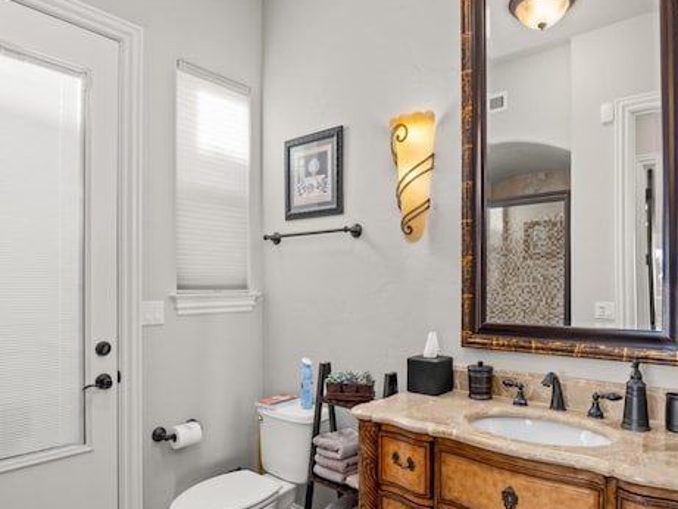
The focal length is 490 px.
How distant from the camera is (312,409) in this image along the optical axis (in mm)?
2251

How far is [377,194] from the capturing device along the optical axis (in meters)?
2.25

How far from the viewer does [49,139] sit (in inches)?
82.7

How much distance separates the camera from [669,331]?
138cm

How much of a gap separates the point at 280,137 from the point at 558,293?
1721mm

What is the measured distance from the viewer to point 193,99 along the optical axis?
2.57 metres

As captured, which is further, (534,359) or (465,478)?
(534,359)

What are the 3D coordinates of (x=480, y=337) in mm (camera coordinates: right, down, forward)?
(540, 316, 1807)

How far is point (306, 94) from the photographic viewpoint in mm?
2604

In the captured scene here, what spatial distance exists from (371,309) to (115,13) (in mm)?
1743

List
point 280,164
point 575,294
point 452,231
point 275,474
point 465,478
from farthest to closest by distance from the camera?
point 280,164, point 275,474, point 452,231, point 575,294, point 465,478

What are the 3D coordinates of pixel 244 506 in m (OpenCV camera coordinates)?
(-0.37, 1.00, 1.93)

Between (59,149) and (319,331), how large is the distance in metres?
1.38

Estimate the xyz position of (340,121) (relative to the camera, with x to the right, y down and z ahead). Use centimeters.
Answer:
(2, -65, 243)

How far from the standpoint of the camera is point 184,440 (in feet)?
7.67

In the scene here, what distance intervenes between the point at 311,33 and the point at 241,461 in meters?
2.31

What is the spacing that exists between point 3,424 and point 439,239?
182 centimetres

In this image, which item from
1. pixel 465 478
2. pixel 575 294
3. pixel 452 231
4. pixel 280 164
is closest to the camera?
pixel 465 478

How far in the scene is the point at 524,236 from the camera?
1.74 m

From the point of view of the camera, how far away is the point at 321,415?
7.42 ft

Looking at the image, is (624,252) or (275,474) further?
(275,474)

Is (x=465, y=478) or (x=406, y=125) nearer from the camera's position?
(x=465, y=478)

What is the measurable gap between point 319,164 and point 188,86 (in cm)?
76
